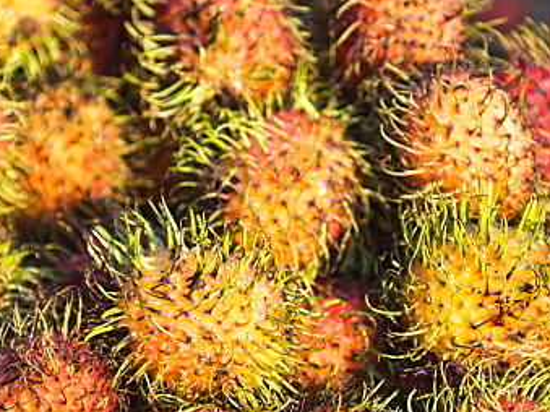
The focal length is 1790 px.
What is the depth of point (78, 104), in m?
0.479
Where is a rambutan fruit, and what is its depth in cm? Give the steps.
Location: (198, 312)
Edge pixels: (93, 239), (289, 375)
Apparent size = √((289 - 93)² + (375 - 239)²) = 239 px
Physical size ≈ 5.8 cm
Distance = focal length · physical size / apparent size = 1790 · 5.8 / 239 = 43.4 cm
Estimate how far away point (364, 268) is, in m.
0.470
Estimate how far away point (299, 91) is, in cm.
46.6
